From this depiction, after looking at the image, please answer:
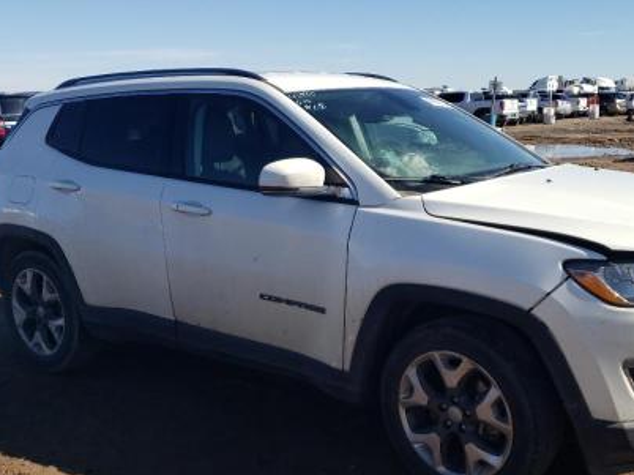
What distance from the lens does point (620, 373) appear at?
3.00 m

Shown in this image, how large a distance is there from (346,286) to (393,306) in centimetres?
24

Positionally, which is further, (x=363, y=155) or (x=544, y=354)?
(x=363, y=155)

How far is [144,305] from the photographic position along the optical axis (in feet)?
15.0

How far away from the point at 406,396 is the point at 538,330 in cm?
71

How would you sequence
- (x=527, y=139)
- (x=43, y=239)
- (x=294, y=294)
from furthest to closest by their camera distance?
(x=527, y=139) > (x=43, y=239) > (x=294, y=294)

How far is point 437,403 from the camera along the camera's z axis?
11.3 ft

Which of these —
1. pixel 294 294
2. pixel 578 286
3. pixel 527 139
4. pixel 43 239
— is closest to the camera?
pixel 578 286

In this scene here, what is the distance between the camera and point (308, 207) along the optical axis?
3.81m

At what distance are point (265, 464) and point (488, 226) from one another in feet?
5.15

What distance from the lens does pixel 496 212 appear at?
10.9 ft

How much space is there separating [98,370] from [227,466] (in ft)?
5.59

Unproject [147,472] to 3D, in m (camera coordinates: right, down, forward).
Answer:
(-0.79, 1.09, 3.91)

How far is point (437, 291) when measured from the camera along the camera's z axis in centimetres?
333

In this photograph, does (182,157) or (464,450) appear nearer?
(464,450)

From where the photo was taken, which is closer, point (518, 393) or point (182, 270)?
point (518, 393)

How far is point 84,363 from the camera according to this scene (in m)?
5.15

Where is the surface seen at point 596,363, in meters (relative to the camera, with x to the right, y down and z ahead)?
(1.02, 0.46, 3.00)

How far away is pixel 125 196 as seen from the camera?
15.1 ft

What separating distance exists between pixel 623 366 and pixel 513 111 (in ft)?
124

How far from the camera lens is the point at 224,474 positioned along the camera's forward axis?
3851mm

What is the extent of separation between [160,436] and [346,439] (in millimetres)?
957

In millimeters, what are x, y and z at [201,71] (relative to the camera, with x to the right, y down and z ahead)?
(-627, -898, 4659)
